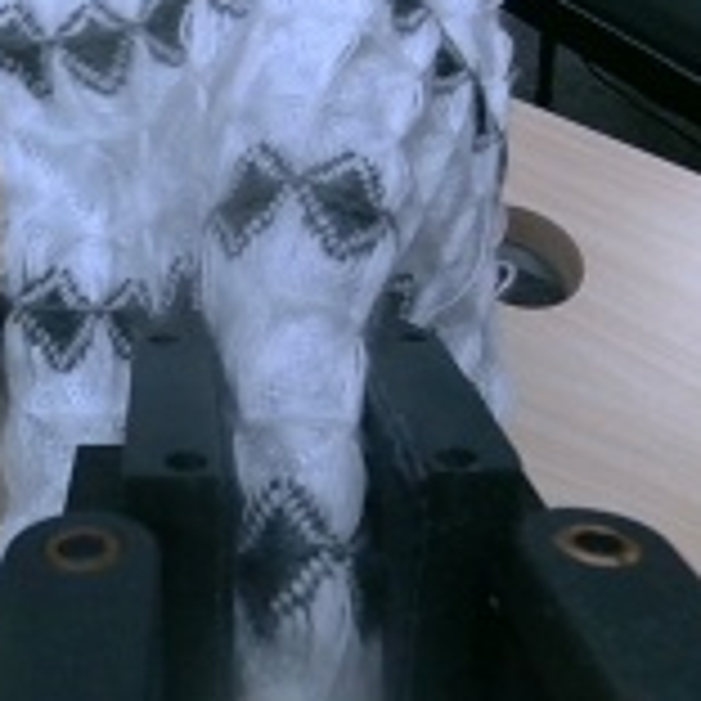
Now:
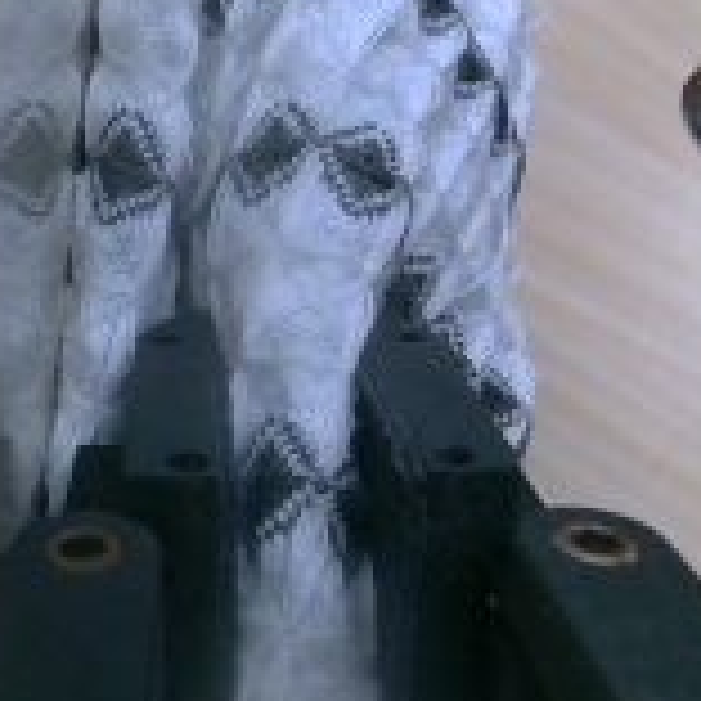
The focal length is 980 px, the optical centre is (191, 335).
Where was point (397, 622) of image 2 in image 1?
on the gripper
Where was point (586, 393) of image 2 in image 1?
hidden
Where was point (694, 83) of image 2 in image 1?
hidden
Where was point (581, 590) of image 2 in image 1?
on the gripper
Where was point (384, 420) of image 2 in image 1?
on the gripper
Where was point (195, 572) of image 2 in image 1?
on the gripper
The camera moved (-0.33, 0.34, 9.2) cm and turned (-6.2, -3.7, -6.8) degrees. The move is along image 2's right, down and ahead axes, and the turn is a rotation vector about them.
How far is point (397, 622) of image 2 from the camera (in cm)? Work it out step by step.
Same point in image 1: it moves with the camera, so can't triangulate
Depth by eye ~ 7.9 cm
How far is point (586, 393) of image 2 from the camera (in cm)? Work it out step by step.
Same point in image 1: hidden, so can't triangulate
Depth by eye ~ 20.7 cm
